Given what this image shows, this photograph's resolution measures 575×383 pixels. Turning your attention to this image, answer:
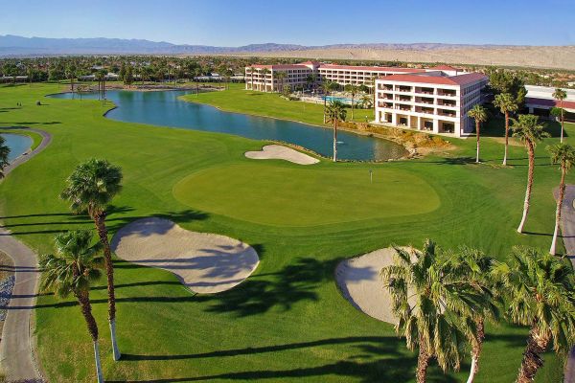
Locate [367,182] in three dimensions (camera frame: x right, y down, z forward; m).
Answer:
(9.67, -1.10, 51.50)

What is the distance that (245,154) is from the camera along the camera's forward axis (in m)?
66.8

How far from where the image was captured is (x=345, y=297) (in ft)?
96.8

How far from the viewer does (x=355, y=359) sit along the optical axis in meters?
23.5

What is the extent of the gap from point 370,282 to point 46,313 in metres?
22.2

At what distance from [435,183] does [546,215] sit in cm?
1251

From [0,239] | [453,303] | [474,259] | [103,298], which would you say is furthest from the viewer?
[0,239]

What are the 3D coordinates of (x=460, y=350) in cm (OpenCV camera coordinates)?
(578, 533, 1424)

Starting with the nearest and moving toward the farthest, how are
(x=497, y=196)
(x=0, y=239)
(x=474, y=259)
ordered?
(x=474, y=259)
(x=0, y=239)
(x=497, y=196)

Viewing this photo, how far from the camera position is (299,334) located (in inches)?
1004

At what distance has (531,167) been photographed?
120 feet

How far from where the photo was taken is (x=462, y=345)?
47.2 feet

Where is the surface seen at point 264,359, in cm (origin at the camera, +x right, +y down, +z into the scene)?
(-130, 934, 2367)

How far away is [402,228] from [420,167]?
23.0 meters

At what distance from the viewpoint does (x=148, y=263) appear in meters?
34.1

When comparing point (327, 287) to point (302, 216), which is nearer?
point (327, 287)

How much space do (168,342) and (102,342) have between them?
3981 mm

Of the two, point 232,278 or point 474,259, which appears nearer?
point 474,259

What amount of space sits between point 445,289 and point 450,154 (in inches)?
2290

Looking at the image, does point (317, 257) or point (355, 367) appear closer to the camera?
point (355, 367)

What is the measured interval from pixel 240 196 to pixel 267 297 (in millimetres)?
19237

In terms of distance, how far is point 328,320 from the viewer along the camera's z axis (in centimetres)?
2675

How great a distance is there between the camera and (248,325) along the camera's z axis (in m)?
26.4
